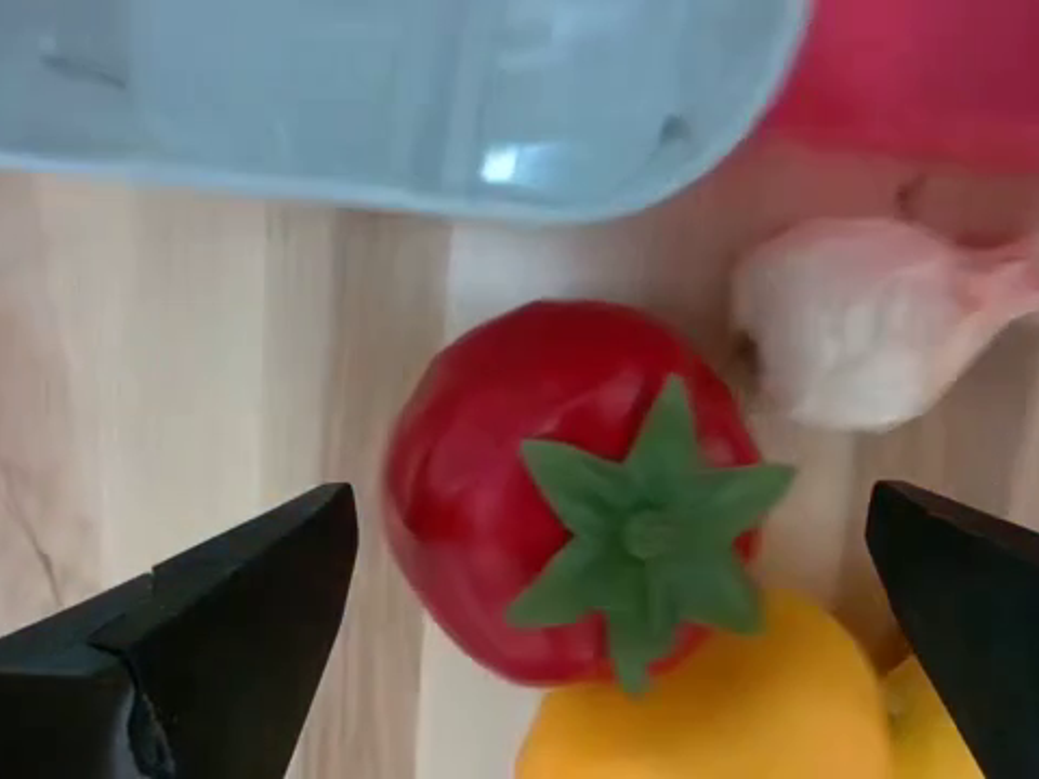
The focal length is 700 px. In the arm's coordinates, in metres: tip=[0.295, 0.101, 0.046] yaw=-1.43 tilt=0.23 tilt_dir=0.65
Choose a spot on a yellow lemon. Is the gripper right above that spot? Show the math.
Yellow lemon: pixel (717, 704)
Spot straight below the gripper: (612, 519)
Error right in the picture ≈ 0.018 m
Error up in the picture ≈ -0.039 m
Picture right, in the arm's axes = (cos(yaw), sin(yaw)) = (cos(-1.43), sin(-1.43)) = (0.140, -0.990)
Picture up, in the arm's axes = (-sin(yaw), cos(yaw)) = (0.990, 0.140)
Move = error right × picture right + error up × picture up = 0.018 × (0.140, -0.990) + (-0.039) × (0.990, 0.140) = (-0.036, -0.023) m
Goal = tip + move = (0.295, 0.101) + (-0.036, -0.023) = (0.259, 0.078) m
Distance to move = √((-0.036)² + (-0.023)²) = 0.043 m
Lined up (within 0.02 m)? 0.043 ≥ 0.02, so no
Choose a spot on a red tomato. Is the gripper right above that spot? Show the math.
Red tomato: pixel (563, 487)
Spot straight below the gripper: (612, 519)
Error right in the picture ≈ -0.007 m
Error up in the picture ≈ 0.007 m
Picture right, in the arm's axes = (cos(yaw), sin(yaw)) = (cos(-1.43), sin(-1.43)) = (0.140, -0.990)
Picture up, in the arm's axes = (-sin(yaw), cos(yaw)) = (0.990, 0.140)
Move = error right × picture right + error up × picture up = -0.007 × (0.140, -0.990) + 0.007 × (0.990, 0.140) = (0.006, 0.008) m
Goal = tip + move = (0.295, 0.101) + (0.006, 0.008) = (0.301, 0.109) m
Distance to move = √(0.006² + 0.008²) = 0.010 m
Lined up (within 0.02 m)? 0.010 < 0.02, so yes
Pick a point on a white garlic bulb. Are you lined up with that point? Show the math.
White garlic bulb: pixel (866, 325)
Spot straight below the gripper: (612, 519)
Error right in the picture ≈ 0.040 m
Error up in the picture ≈ 0.029 m
Picture right, in the arm's axes = (cos(yaw), sin(yaw)) = (cos(-1.43), sin(-1.43)) = (0.140, -0.990)
Picture up, in the arm's axes = (-sin(yaw), cos(yaw)) = (0.990, 0.140)
Move = error right × picture right + error up × picture up = 0.040 × (0.140, -0.990) + 0.029 × (0.990, 0.140) = (0.034, -0.036) m
Goal = tip + move = (0.295, 0.101) + (0.034, -0.036) = (0.329, 0.065) m
Distance to move = √(0.034² + (-0.036)²) = 0.050 m
Lined up (within 0.02 m)? 0.050 ≥ 0.02, so no
